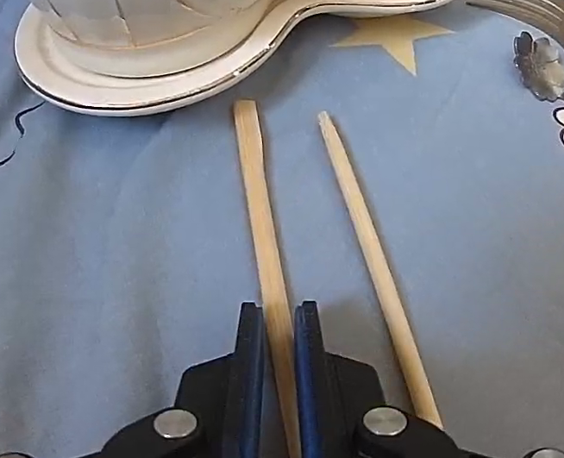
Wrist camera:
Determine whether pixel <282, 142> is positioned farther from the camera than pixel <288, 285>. yes
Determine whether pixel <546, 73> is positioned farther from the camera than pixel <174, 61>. yes
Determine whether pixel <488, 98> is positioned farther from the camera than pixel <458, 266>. yes
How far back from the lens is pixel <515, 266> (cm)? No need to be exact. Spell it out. fourteen centimetres
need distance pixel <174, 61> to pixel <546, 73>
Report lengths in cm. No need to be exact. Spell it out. thirteen centimetres
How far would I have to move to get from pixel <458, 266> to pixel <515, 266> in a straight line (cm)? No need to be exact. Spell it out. two centimetres
